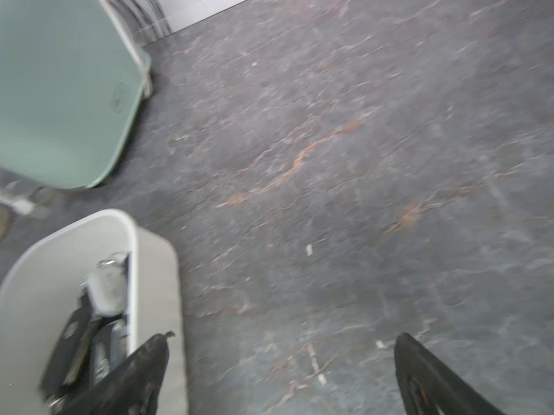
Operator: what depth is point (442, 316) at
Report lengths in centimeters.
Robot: Maybe 15.9 centimeters.
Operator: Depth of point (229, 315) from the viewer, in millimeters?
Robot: The camera is 210 millimeters from point (229, 315).
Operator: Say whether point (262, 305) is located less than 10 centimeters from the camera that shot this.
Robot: no
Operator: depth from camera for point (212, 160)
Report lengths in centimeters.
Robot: Maybe 27.9 centimeters.
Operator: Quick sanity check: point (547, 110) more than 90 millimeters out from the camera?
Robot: yes
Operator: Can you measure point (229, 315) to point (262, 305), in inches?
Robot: 1.3 inches
